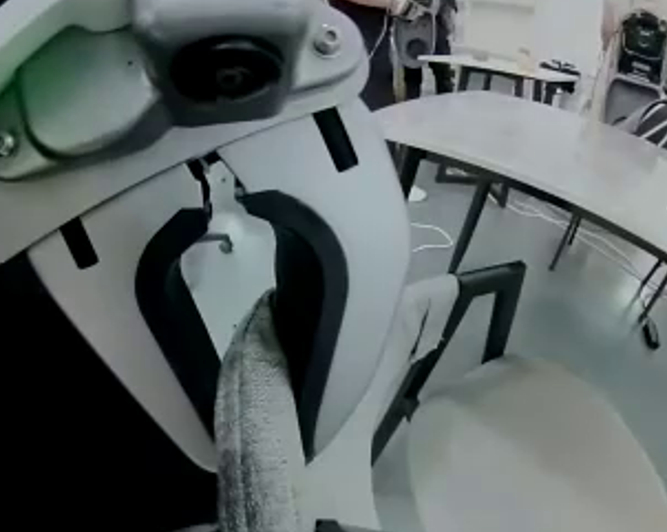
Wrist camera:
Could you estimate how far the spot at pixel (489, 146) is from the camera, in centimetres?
50.3cm
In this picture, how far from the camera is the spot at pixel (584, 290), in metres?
1.443m
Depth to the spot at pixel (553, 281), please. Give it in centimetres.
148.3cm
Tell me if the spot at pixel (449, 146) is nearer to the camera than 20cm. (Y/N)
N
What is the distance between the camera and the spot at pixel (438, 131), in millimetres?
560mm
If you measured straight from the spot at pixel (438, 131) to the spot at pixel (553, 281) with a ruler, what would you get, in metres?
1.286m
